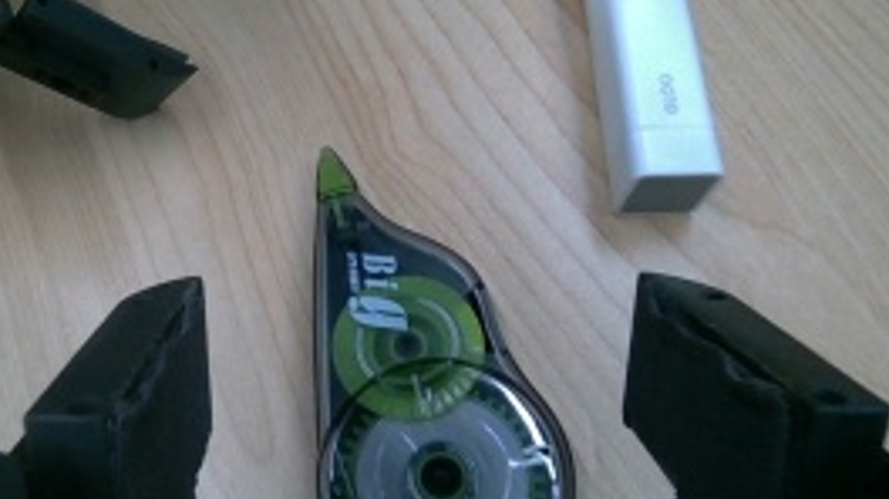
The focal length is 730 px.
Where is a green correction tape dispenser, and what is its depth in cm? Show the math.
Location: (446, 466)
Endpoints: (318, 380), (527, 380)
Span in pixels = 527 − 318 = 209 px
Actual span ≈ 4.2 cm
Depth = focal length × actual span / span in pixels = 730 × 4.2 / 209 = 14.7 cm
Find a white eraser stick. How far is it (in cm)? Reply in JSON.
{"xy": [661, 136], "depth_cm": 15.7}
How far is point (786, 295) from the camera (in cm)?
16.3
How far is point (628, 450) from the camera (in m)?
0.15
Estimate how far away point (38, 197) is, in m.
0.18
